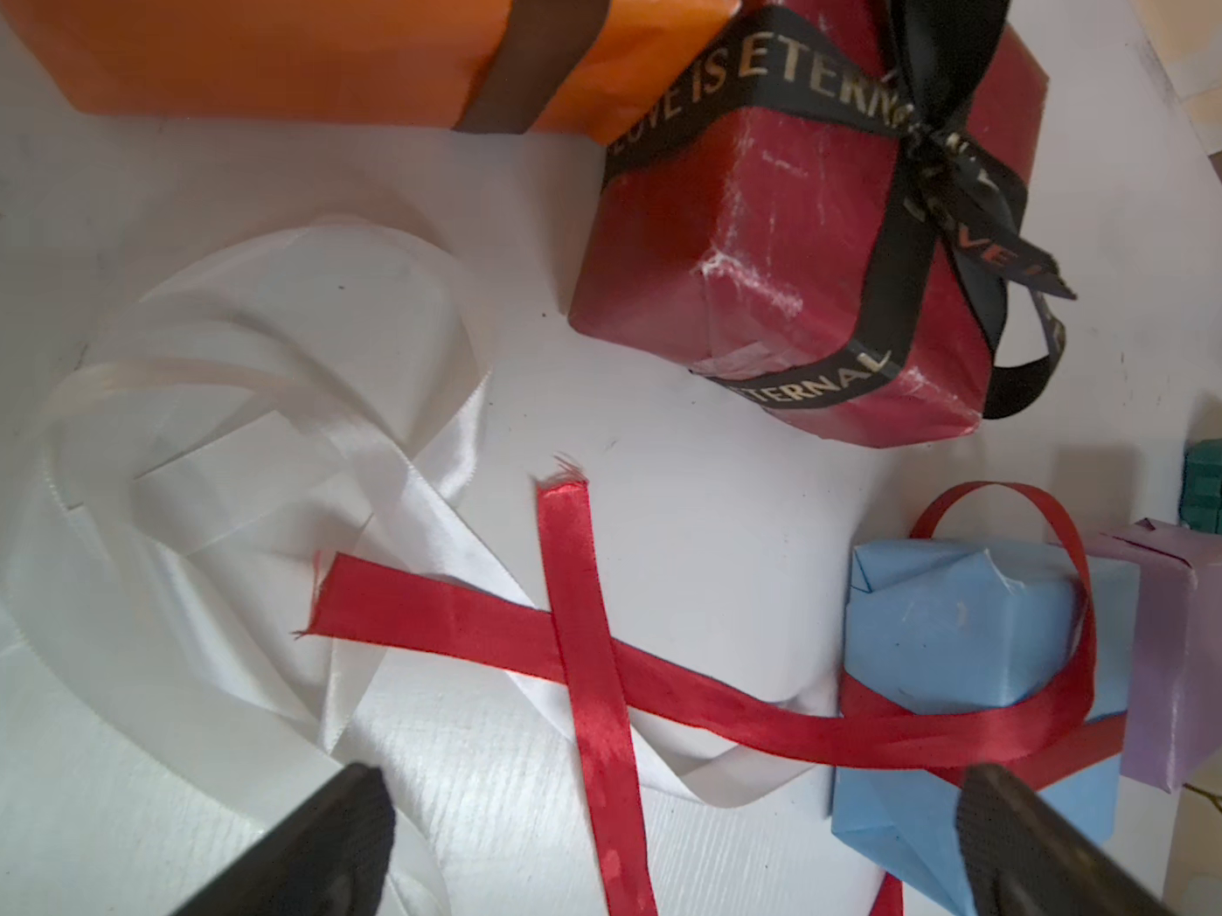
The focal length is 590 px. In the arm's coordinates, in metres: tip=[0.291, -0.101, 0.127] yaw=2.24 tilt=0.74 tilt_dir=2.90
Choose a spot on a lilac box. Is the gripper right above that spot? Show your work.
Lilac box: pixel (1191, 646)
Where the gripper would land: (468, 619)
Error right in the picture ~ 0.388 m
Error up in the picture ~ -0.062 m
Picture right, in the arm's axes = (cos(yaw), sin(yaw)) = (cos(2.24), sin(2.24)) = (-0.620, 0.784)
Picture up, in the arm's axes = (-sin(yaw), cos(yaw)) = (-0.784, -0.620)
Move = error right * picture right + error up * picture up = 0.388 * (-0.620, 0.784) + (-0.062) * (-0.784, -0.620) = (-0.192, 0.343) m
Goal = tip + move = (0.291, -0.101) + (-0.192, 0.343) = (0.099, 0.242) m
Distance to move = sqrt((-0.192)**2 + 0.343**2) = 0.393 m
Lined up (within 0.02 m)? 0.393 >= 0.02, so no
